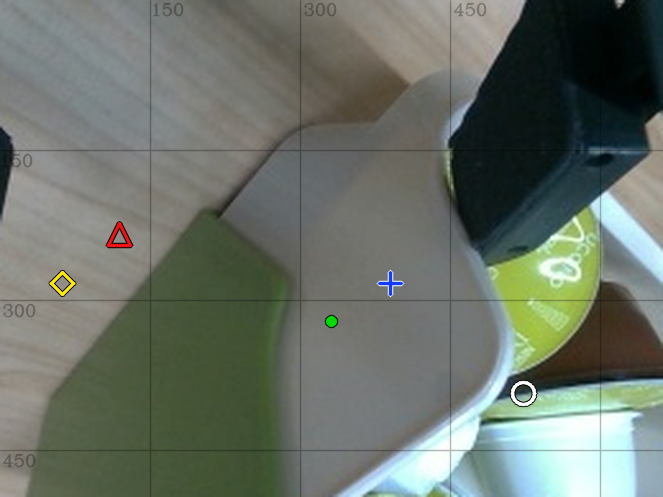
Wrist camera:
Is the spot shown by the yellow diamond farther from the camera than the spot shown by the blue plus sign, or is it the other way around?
The spot shown by the yellow diamond
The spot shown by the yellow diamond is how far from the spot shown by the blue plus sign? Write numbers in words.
Fifteen centimetres
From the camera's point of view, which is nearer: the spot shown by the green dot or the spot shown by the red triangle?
The spot shown by the green dot
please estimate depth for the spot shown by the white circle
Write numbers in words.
Thirteen centimetres
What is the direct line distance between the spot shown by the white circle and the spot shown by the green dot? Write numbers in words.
Six centimetres
